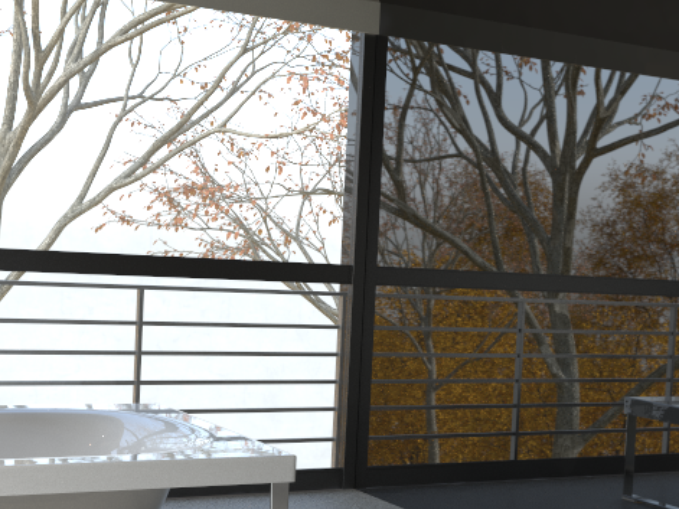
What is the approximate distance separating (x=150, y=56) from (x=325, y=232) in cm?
152

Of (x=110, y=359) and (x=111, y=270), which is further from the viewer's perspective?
(x=110, y=359)

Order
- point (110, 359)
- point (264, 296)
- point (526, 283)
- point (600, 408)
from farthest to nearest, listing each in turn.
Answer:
point (264, 296)
point (110, 359)
point (526, 283)
point (600, 408)

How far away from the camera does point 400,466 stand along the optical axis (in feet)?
18.9

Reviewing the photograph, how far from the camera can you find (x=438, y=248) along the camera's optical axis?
5534 millimetres

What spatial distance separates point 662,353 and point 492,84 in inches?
59.9

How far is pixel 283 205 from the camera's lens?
8.06 meters

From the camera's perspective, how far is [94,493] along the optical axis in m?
3.90

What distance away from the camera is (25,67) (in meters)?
17.2

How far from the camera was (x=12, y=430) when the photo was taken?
4.70m

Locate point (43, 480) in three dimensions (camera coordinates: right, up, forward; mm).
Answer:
(-819, -631, 3613)

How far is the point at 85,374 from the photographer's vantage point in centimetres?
722

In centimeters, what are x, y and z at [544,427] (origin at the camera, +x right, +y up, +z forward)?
(77, -65, 476)

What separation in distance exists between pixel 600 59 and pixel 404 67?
149cm

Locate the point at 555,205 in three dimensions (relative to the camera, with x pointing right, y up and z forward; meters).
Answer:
(0.81, 0.18, 4.76)

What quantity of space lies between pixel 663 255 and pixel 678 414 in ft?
1.74

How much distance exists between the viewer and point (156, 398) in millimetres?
7401

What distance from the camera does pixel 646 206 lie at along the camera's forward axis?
4286 mm

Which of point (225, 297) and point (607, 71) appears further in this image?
point (225, 297)

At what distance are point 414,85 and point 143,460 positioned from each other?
103 inches

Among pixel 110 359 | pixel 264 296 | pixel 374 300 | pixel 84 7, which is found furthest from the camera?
pixel 84 7

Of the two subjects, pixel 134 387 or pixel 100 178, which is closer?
pixel 100 178

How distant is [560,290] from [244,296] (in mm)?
3447
